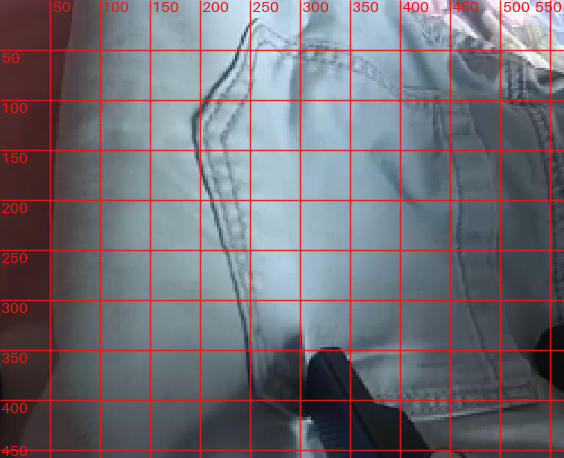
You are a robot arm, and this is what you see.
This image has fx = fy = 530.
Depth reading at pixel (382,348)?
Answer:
around 5.2 in
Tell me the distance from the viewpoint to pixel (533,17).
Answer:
around 12.3 in
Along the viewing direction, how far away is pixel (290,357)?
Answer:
around 4.2 in
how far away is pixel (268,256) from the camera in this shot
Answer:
around 4.3 in
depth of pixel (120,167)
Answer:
around 3.5 in
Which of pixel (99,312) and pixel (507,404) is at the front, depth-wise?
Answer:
pixel (99,312)
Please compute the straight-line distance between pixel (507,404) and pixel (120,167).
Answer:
around 4.7 in
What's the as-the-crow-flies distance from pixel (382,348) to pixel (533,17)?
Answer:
around 11.4 in
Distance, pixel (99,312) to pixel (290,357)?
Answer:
around 1.7 in
